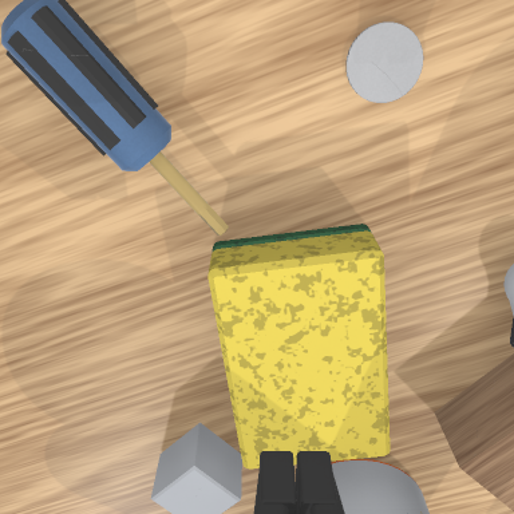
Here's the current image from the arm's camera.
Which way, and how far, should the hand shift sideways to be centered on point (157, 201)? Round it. left 4 cm
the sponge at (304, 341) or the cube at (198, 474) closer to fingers the sponge
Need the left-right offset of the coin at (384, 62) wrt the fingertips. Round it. right 3 cm
